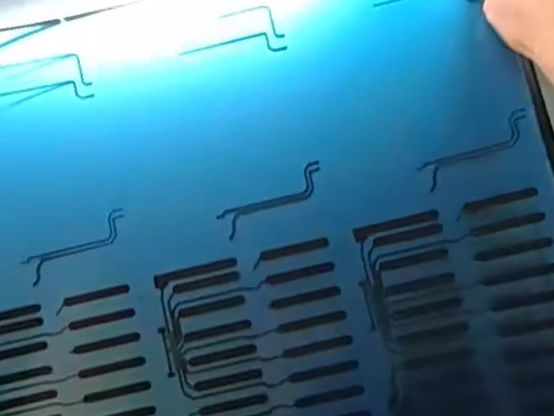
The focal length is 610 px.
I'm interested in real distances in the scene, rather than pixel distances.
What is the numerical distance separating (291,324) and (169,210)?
132mm

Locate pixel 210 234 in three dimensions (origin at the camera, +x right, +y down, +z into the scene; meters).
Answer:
(-0.053, 0.021, 0.481)

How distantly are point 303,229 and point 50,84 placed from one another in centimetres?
23.6

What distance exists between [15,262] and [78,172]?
88 mm

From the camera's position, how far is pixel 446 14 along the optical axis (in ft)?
1.59

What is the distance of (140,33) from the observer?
1.627 feet

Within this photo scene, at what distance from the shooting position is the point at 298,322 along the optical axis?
475 millimetres

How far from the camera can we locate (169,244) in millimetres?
483

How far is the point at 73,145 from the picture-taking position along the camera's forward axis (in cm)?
49.0

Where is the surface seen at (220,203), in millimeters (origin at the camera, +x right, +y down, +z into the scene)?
(-45, -4, 484)

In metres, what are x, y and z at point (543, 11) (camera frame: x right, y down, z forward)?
(0.177, -0.131, 0.410)

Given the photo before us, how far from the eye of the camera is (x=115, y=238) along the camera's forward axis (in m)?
0.49

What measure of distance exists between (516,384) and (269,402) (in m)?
0.18

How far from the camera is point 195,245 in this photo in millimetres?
482

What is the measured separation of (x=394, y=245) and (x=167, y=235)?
179 mm

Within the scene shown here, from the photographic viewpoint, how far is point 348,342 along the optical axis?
47.1 centimetres

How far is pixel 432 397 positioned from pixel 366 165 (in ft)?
0.60

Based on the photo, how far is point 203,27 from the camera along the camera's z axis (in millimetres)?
494
